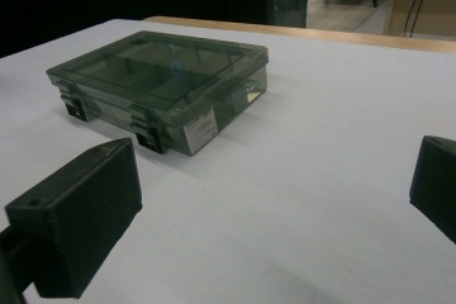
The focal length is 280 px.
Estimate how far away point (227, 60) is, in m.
0.276
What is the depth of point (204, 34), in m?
0.475
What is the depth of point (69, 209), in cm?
5.9
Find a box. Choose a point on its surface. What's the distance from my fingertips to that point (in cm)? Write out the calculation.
Where the fingertips would meet: pixel (277, 167), depth ~ 11.2 cm
Box: pixel (167, 85), depth ~ 24.2 cm
Forward = object depth - fingertip depth = 24.2 - 11.2 = 13.0 cm
Right of the fingertips ~ -8.6 cm
Down from the fingertips ~ -6.5 cm
Distance = sqrt(forward**2 + right**2 + down**2) = sqrt(13.0**2 + (-8.6)**2 + (-6.5)**2) = 16.9 cm
